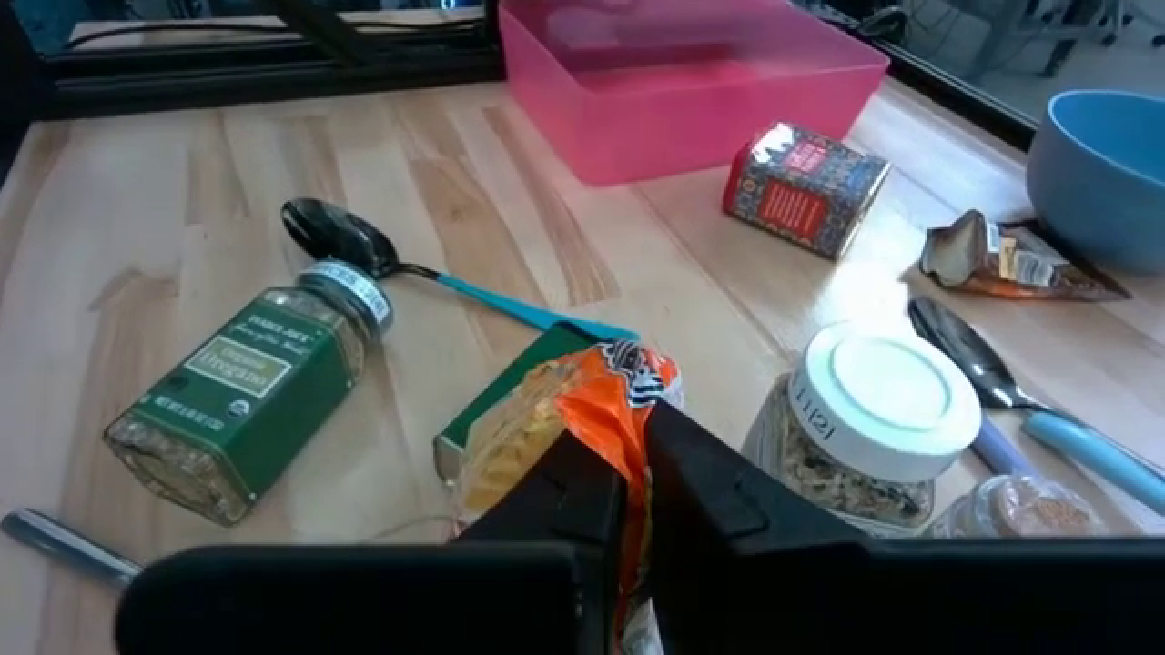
[request] gripper aperture needed for the green spice tin at <208, 437>? (in mm) A rough figure will do.
[reply] 52
[request] Let me know the depth of the orange ramen noodle packet at <989, 257>. (in mm) A rough figure will do.
[reply] 336
[request] Estimate how far from the lens the green spice tin at <208, 437> is. (in mm) A rough figure will do.
[reply] 195
